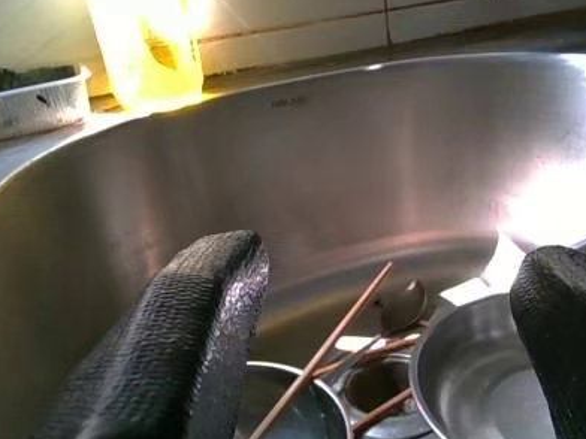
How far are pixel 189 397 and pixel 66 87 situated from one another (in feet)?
1.45

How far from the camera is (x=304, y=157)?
0.54m

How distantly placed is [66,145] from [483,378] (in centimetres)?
31.8

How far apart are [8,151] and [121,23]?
0.13m

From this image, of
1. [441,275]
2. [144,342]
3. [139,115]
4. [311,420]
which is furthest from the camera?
[441,275]

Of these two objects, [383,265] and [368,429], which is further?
[383,265]

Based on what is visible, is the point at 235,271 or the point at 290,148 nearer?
the point at 235,271

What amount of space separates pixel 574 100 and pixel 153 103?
1.101 feet

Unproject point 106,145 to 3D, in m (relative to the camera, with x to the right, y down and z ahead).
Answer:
(-0.136, -0.054, 0.459)

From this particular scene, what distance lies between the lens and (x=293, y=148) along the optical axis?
533 millimetres

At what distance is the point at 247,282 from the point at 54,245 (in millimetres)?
336

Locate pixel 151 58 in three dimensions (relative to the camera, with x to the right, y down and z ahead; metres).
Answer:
(-0.108, -0.123, 0.476)

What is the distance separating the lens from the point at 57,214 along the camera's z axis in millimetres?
407

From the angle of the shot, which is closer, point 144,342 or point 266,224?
point 144,342

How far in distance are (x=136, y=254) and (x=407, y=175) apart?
0.812ft

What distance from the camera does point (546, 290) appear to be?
3.54 inches

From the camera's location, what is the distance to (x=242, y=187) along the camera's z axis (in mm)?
526

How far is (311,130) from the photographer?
532 millimetres

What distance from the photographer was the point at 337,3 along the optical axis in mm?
562

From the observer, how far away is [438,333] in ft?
1.20

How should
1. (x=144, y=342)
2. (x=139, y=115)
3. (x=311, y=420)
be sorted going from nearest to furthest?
1. (x=144, y=342)
2. (x=311, y=420)
3. (x=139, y=115)

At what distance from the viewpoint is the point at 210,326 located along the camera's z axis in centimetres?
7.1

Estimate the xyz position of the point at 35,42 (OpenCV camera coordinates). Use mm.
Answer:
(-212, -146, 519)
